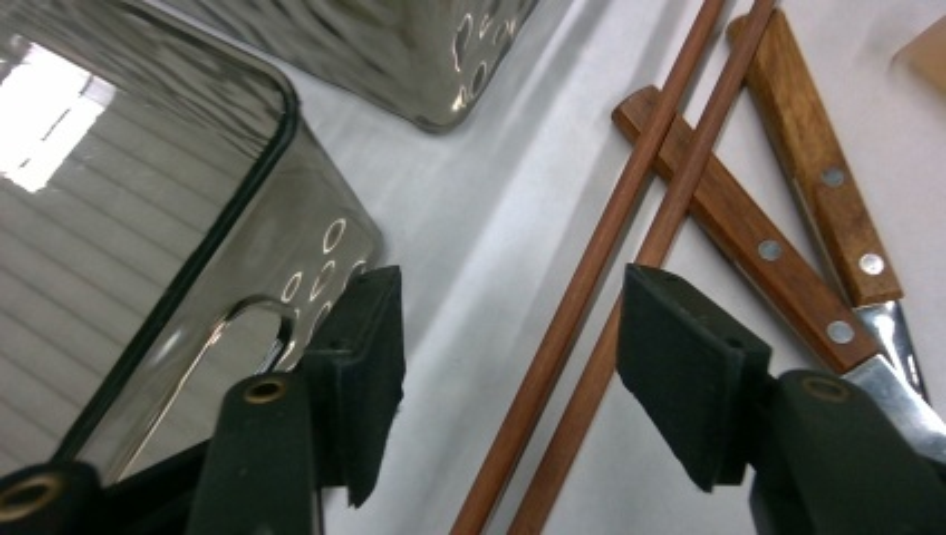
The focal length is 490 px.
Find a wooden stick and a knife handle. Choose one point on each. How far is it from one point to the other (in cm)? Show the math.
Wooden stick: pixel (536, 504), depth ≈ 13.2 cm
Knife handle: pixel (779, 83), depth ≈ 14.7 cm
Gap across the image ≈ 14.4 cm
Depth gap = 14.7 - 13.2 = 1.5 cm
Straight-line distance = sqrt(gap across the image^2 + depth gap^2) = sqrt(14.4^2 + 1.5^2) = 14.5 cm
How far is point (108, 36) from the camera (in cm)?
11.1
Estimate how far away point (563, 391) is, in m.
0.141
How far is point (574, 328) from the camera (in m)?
0.142
